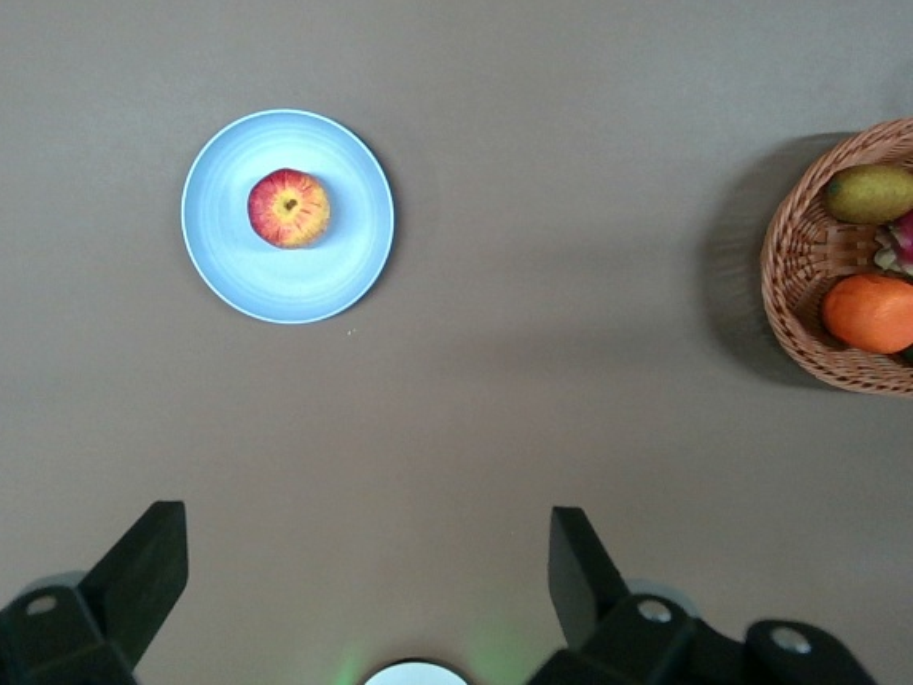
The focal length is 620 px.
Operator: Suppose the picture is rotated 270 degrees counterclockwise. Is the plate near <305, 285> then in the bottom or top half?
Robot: top
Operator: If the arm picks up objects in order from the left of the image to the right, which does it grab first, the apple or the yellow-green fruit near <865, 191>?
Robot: the apple
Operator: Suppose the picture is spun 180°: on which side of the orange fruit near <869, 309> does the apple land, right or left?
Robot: right
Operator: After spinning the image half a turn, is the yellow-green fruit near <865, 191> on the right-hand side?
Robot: no
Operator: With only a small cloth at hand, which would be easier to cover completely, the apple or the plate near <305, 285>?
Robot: the apple
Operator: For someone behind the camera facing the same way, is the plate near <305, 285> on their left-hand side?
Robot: yes
